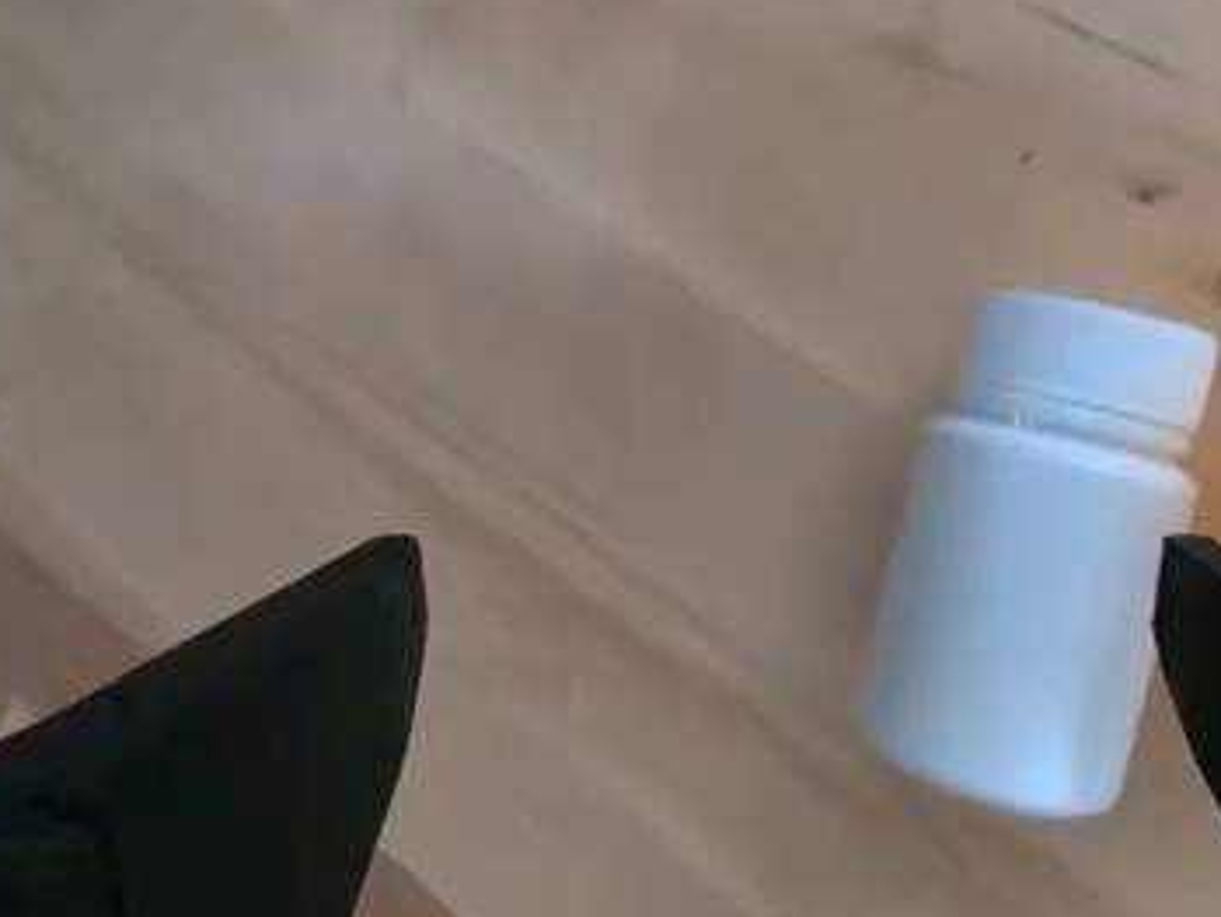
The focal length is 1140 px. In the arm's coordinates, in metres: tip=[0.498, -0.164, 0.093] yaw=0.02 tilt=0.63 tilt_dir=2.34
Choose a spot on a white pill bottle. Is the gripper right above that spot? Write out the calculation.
White pill bottle: pixel (1048, 503)
Spot straight below the gripper: (954, 545)
Offset right in the picture ≈ 0.012 m
Offset up in the picture ≈ 0.006 m
Picture right, in the arm's axes = (cos(yaw), sin(yaw)) = (cos(0.02), sin(0.02)) = (1.000, 0.020)
Picture up, in the arm's axes = (-sin(yaw), cos(yaw)) = (-0.020, 1.000)
Move = offset right × picture right + offset up × picture up = 0.012 × (1.000, 0.020) + 0.006 × (-0.020, 1.000) = (0.012, 0.006) m
New position = tip + move = (0.498, -0.164) + (0.012, 0.006) = (0.510, -0.158) m
Length of the move = √(0.012² + 0.006²) = 0.013 m
Lined up (within 0.02 m)? 0.013 < 0.02, so yes
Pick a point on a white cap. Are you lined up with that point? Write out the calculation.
White cap: pixel (1065, 350)
Spot straight below the gripper: (954, 545)
Offset right in the picture ≈ 0.016 m
Offset up in the picture ≈ 0.027 m
Picture right, in the arm's axes = (cos(yaw), sin(yaw)) = (cos(0.02), sin(0.02)) = (1.000, 0.020)
Picture up, in the arm's axes = (-sin(yaw), cos(yaw)) = (-0.020, 1.000)
Move = offset right × picture right + offset up × picture up = 0.016 × (1.000, 0.020) + 0.027 × (-0.020, 1.000) = (0.015, 0.027) m
New position = tip + move = (0.498, -0.164) + (0.015, 0.027) = (0.513, -0.137) m
Length of the move = √(0.015² + 0.027²) = 0.031 m
Lined up (within 0.02 m)? 0.031 ≥ 0.02, so no
